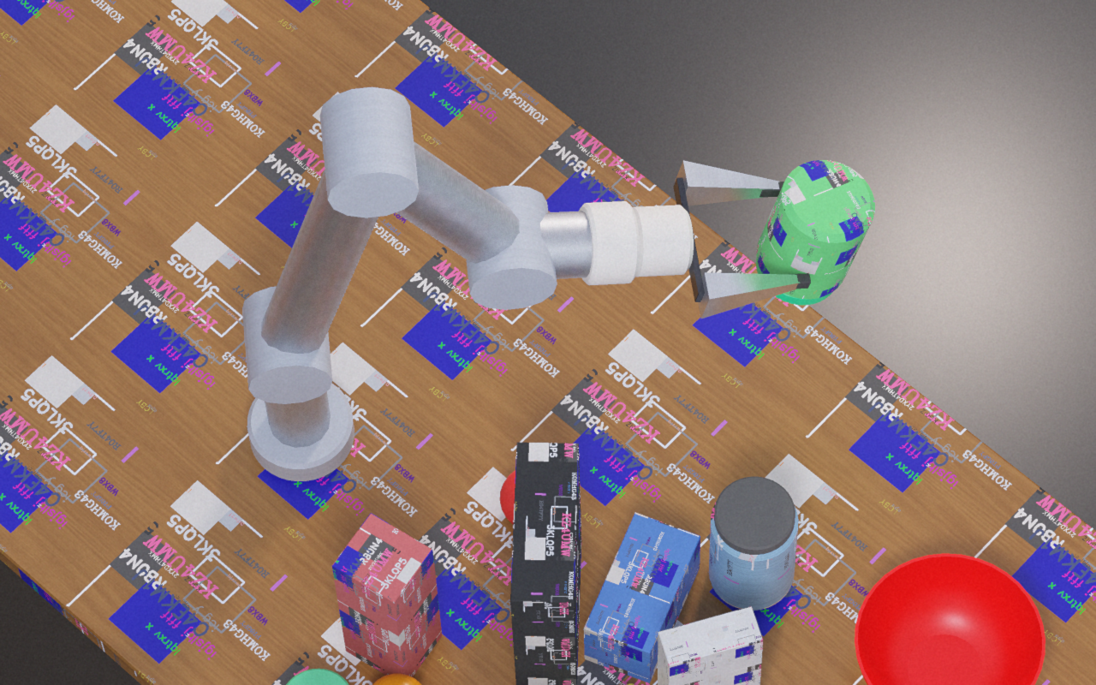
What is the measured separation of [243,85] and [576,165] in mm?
354

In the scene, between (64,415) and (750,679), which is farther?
(64,415)

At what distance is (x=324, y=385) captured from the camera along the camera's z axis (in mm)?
3843

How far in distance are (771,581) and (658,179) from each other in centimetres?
111.1

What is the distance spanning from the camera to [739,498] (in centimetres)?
383.2

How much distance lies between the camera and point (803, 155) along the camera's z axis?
4.912 m

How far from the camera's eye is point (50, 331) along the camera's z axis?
4.084 m

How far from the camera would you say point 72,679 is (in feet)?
15.161

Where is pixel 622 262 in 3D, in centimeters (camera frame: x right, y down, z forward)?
(6.6, -7.2, 369.8)

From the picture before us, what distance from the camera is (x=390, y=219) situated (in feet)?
13.566

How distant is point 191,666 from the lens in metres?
3.917

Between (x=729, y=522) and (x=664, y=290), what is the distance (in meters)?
0.352

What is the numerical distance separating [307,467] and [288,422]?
0.062 meters

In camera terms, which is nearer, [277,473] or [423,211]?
[423,211]

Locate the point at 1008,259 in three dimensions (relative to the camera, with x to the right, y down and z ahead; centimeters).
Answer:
(54.0, -9.7, 484.2)

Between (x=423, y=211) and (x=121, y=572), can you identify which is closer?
(x=423, y=211)

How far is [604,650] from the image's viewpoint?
3.873 m
